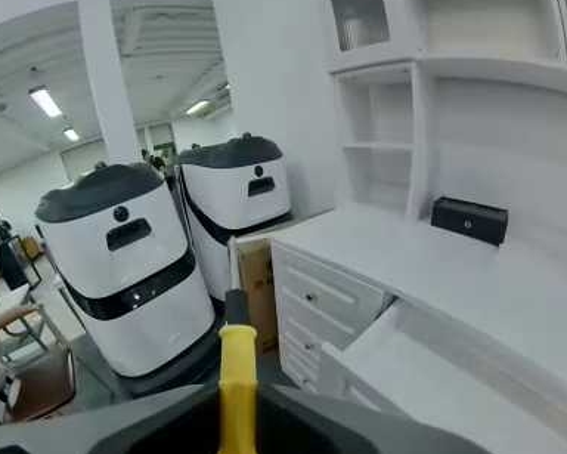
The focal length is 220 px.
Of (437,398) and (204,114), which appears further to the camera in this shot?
(204,114)

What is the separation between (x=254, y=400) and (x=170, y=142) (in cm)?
521.0

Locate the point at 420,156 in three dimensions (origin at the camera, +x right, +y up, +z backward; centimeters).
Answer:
(41.7, 22.8, -66.4)

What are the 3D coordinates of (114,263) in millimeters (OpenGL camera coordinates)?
(-570, -101, -619)

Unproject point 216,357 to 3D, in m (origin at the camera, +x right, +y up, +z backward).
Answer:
(-0.334, -0.663, -0.979)

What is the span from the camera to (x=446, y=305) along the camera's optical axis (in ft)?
1.232

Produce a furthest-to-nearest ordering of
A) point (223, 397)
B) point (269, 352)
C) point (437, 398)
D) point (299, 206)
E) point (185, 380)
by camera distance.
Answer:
1. point (299, 206)
2. point (269, 352)
3. point (185, 380)
4. point (437, 398)
5. point (223, 397)

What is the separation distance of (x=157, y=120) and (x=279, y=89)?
4.028 metres

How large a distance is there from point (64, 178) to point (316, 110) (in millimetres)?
5406

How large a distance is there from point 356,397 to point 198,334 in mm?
866

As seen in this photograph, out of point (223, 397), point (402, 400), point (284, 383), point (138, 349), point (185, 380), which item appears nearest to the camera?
point (223, 397)

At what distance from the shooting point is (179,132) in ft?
14.256

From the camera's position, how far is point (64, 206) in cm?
50.3

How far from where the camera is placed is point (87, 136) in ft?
12.213

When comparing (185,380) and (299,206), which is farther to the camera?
(299,206)

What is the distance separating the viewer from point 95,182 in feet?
1.847

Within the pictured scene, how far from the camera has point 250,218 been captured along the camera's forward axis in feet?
3.549

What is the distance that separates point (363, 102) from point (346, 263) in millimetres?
694

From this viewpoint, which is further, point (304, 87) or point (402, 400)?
point (304, 87)

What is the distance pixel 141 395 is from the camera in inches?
26.24

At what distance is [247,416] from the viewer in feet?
0.272

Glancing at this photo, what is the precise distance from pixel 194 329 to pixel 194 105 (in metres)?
4.713

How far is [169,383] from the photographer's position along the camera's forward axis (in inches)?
29.23
